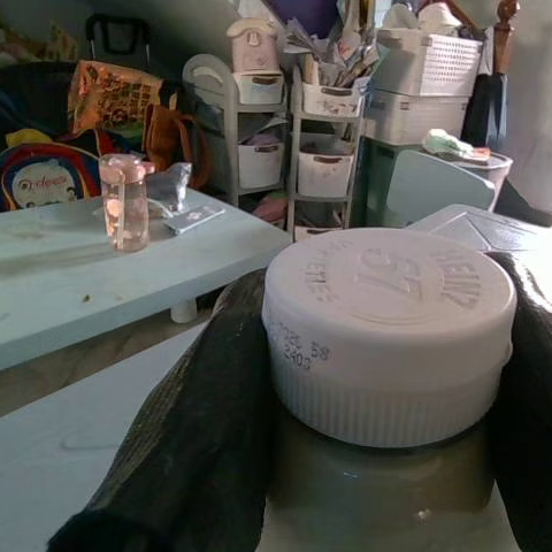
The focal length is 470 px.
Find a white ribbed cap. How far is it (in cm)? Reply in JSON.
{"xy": [388, 322], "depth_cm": 5.8}
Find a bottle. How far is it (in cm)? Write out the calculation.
Position in the image: (122, 171)
Edge pixels: (125, 154), (125, 251)
Size in the image = 251 - 154 = 97 px
Real size: about 18.3 cm
Distance = focal length * real size / size in the image = 470 * 18.3 / 97 = 88.7 cm
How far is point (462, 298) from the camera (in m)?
0.06
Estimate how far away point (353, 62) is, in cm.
141.3
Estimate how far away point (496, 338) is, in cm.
6.1
